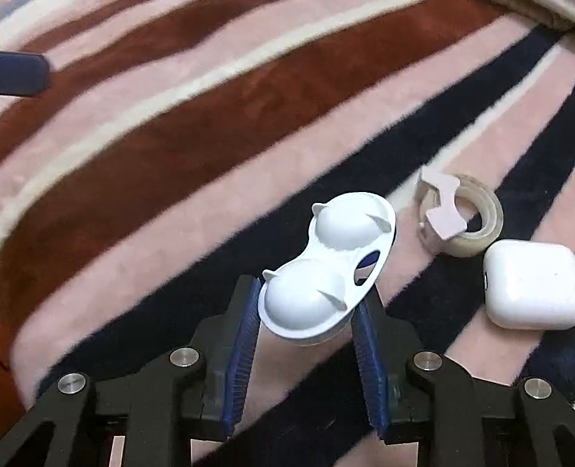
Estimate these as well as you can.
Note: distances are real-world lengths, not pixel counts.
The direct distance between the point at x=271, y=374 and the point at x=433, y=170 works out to 13 cm.
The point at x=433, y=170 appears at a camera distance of 19 cm.
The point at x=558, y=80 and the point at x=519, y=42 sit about 6 cm from each other.
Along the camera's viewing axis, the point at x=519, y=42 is 27 cm out.
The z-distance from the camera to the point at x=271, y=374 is 14 cm.
